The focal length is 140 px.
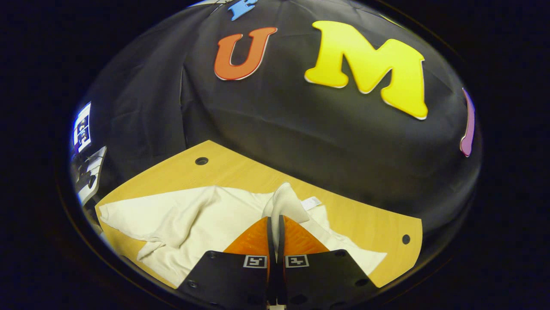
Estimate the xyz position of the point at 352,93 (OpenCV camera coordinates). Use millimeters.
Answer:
(202, -194, 285)

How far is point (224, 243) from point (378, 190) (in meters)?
0.477

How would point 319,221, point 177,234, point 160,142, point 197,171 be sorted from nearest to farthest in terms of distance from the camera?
1. point 177,234
2. point 319,221
3. point 197,171
4. point 160,142

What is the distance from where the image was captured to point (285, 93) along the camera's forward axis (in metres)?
0.386

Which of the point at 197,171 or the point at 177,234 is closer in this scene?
the point at 177,234

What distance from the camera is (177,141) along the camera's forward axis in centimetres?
71.6

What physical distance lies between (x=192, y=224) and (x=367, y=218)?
1.643 feet

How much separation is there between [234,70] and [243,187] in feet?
1.657

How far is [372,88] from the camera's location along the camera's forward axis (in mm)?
247

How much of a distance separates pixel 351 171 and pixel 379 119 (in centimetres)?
19.9

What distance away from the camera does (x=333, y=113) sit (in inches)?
13.38

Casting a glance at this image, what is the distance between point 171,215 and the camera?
0.259 metres

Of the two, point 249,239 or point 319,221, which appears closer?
point 249,239

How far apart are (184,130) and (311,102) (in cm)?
77.5

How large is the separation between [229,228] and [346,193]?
38.7 cm

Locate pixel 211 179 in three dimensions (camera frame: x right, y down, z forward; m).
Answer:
(-0.216, 0.080, 0.429)

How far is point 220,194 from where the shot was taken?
0.362m

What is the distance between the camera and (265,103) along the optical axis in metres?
0.437

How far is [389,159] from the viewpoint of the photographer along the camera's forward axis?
300 millimetres

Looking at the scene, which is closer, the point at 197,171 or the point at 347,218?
the point at 347,218

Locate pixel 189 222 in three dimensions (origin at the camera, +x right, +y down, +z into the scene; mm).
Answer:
(-212, 178, 257)

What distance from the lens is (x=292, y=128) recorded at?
0.427 m

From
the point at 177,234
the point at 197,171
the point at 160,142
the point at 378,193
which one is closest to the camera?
the point at 177,234
